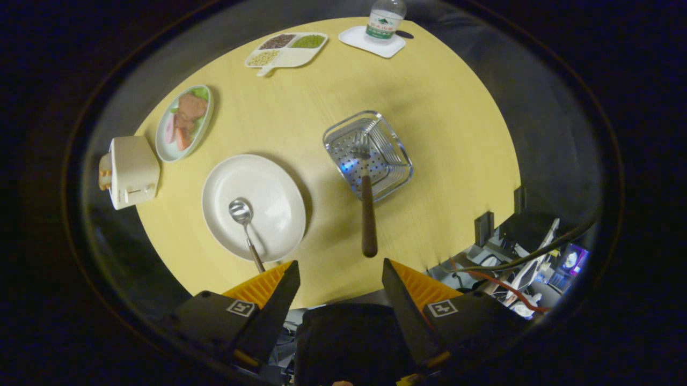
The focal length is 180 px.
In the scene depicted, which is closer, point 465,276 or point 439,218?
point 439,218

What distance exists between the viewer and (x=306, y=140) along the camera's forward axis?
27.2 cm

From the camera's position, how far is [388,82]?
0.257m

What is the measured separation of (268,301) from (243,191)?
24.9 centimetres

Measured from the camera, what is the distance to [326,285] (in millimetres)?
322

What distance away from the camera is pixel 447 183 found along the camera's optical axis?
0.297 metres

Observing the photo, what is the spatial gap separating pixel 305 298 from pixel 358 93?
19.31 inches

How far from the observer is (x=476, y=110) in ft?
0.884

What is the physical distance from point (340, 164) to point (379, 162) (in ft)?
0.205

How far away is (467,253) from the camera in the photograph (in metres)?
1.202

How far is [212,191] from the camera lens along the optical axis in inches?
10.11

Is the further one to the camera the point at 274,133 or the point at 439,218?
the point at 439,218

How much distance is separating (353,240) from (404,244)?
101 millimetres

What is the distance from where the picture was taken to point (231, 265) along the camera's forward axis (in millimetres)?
308

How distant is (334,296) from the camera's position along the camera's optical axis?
329 mm

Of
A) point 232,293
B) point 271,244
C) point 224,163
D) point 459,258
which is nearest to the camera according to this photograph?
point 232,293

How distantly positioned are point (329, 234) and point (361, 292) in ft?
0.572

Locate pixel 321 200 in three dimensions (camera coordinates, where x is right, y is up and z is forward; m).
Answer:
(-0.043, -0.001, 0.291)

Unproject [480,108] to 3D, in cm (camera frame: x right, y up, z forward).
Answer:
(31.9, 25.3, 26.8)

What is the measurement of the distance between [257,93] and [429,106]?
336 millimetres

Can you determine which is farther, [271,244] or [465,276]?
[465,276]

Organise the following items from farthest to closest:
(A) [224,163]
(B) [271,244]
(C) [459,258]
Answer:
(C) [459,258] > (B) [271,244] > (A) [224,163]

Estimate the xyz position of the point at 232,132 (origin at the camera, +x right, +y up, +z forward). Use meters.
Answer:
(-0.217, 0.146, 0.258)
